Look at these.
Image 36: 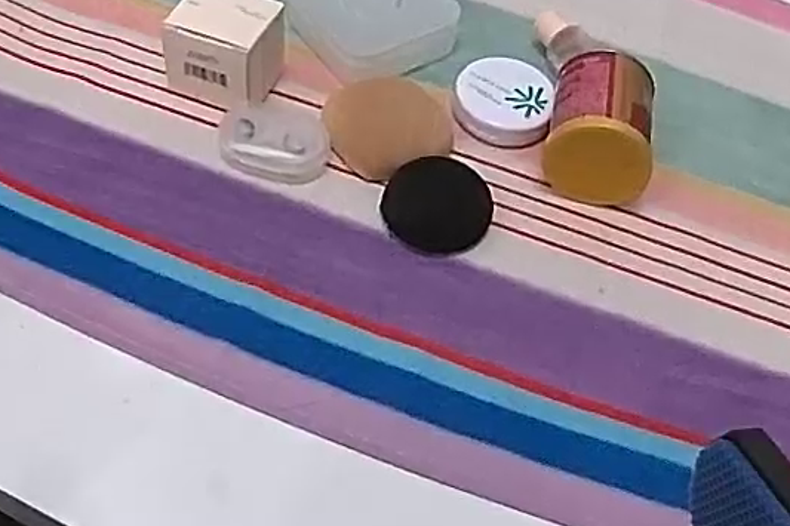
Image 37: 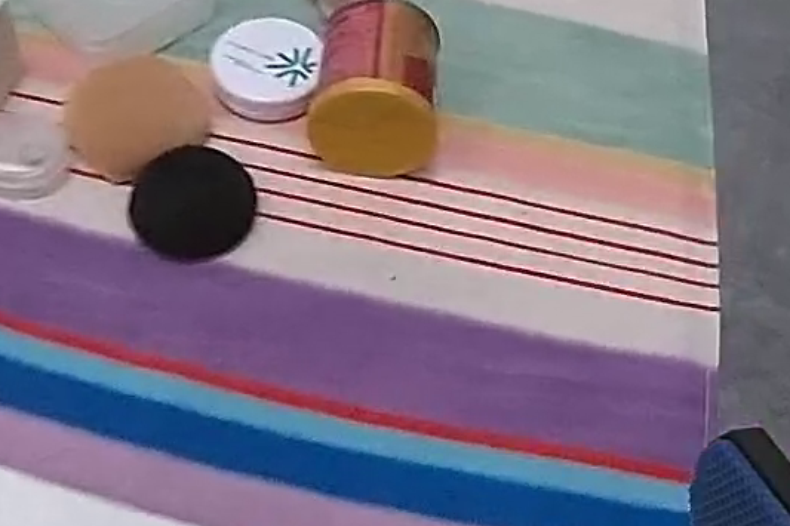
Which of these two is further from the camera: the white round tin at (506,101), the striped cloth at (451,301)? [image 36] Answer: white round tin
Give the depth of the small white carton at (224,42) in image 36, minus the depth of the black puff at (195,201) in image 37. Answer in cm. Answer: 6.8
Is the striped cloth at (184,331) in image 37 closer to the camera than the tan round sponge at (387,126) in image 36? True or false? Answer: true
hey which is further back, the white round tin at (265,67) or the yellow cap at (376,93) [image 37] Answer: white round tin
